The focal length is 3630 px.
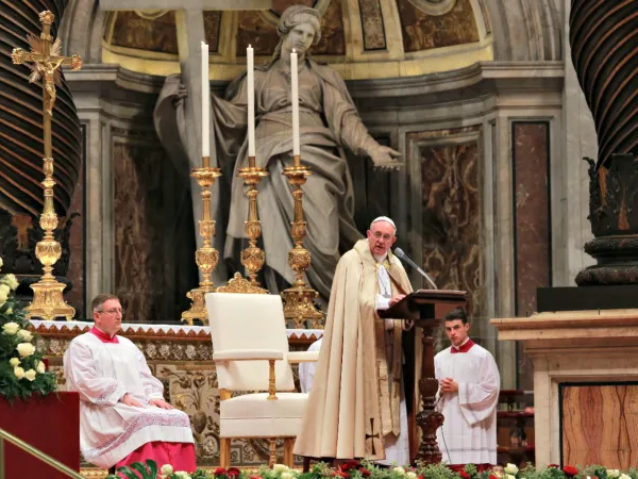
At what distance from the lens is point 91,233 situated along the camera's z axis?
24.2 m

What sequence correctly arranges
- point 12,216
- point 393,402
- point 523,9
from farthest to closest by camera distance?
point 523,9 → point 12,216 → point 393,402

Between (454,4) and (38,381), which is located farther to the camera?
(454,4)

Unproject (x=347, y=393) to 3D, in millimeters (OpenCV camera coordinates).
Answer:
(125, 679, 16031)

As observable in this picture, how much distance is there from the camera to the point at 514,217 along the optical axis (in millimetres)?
24250

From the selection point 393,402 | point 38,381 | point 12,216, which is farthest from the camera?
point 12,216

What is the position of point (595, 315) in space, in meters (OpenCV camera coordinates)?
(1.19, 0.33, 15.61)

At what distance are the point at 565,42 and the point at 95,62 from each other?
314cm

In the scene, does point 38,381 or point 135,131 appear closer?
point 38,381

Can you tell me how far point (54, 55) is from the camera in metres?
19.1

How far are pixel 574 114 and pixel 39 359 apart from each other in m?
10.9

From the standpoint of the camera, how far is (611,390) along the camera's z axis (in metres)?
15.6

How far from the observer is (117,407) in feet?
53.8

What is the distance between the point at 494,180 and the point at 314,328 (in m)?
4.03

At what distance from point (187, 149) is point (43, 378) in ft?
35.7

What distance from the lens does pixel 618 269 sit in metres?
16.1

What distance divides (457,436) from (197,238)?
5950 mm

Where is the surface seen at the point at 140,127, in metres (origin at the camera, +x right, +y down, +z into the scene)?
(-1.23, -0.78, 25.06)

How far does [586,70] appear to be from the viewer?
1705 cm

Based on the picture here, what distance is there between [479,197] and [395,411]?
29.6 ft

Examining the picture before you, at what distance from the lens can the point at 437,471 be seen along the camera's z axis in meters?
13.6

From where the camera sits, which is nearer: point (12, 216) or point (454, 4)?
point (12, 216)

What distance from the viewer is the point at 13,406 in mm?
12664
